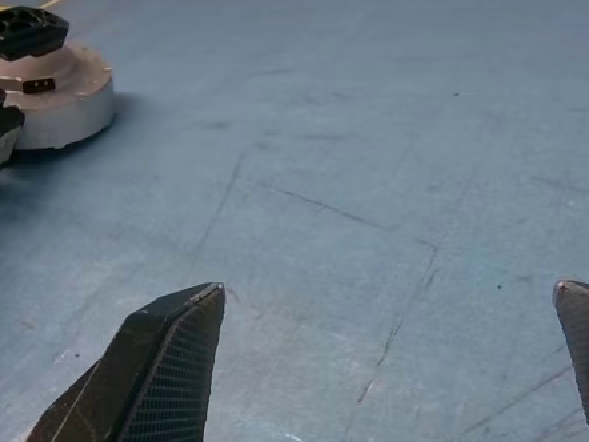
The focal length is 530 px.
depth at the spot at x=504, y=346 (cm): 16
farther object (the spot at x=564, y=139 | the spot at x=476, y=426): spot at x=564, y=139
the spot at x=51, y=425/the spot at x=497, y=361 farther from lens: spot at x=497, y=361
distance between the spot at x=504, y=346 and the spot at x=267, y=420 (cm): 8
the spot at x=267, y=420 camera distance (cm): 16
